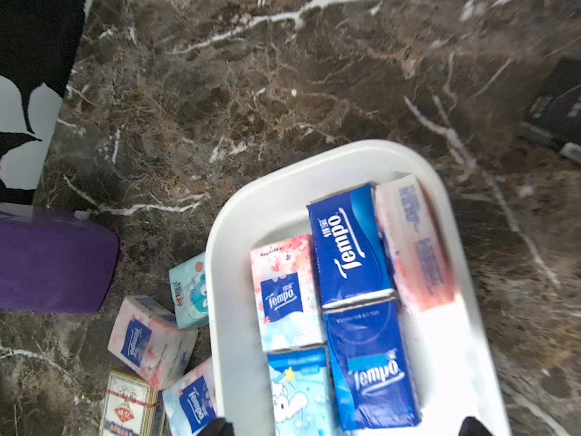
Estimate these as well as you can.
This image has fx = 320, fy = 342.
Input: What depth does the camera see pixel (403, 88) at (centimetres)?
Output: Looks like 25.6 cm.
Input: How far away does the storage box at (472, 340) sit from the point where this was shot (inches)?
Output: Estimated at 5.5 in.
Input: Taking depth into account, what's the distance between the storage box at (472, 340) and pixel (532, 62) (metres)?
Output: That's roughly 0.196 m.
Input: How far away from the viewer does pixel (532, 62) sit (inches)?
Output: 8.4 in, roughly.
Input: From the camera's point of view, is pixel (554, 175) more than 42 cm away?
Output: Nope.
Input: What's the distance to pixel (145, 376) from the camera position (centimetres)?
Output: Depth: 28.3 cm.
